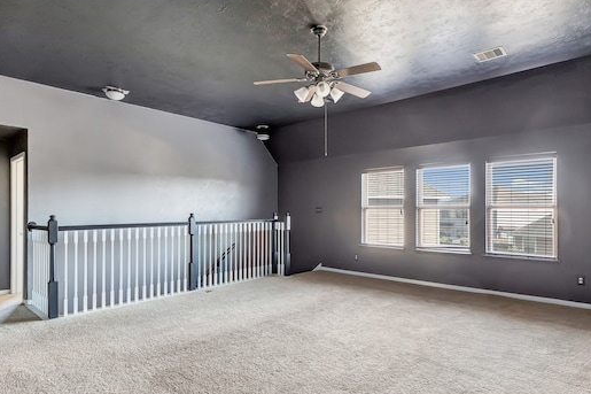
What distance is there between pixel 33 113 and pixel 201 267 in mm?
3661

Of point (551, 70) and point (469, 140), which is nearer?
point (551, 70)

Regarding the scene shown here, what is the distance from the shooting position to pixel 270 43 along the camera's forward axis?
394 cm

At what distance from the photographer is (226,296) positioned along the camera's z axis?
5.50 metres

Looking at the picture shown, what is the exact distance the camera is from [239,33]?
148 inches

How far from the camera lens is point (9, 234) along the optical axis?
617cm

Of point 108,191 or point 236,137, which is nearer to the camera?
point 108,191

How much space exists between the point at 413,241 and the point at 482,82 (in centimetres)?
282

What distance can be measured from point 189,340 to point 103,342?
83 cm

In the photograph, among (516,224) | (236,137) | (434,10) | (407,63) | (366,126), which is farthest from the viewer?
(236,137)

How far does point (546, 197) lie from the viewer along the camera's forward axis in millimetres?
5079

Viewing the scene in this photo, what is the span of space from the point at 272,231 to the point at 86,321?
3647mm

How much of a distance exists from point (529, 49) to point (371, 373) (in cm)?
382

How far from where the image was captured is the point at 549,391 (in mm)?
2517

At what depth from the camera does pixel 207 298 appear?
5461 millimetres

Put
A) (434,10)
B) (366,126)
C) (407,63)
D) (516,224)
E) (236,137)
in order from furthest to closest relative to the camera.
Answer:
(236,137)
(366,126)
(516,224)
(407,63)
(434,10)

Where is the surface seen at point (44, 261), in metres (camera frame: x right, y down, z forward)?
(-3.23, 0.84, 4.80)

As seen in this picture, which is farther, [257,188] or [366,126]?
[257,188]

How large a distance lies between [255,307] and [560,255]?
4.28 meters

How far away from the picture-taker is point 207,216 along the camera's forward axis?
733 cm

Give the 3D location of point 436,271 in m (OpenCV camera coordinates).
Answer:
(2.43, 1.29, 6.14)

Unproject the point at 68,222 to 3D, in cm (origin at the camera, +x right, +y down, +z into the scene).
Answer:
(-335, 38, 551)

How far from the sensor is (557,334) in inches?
144
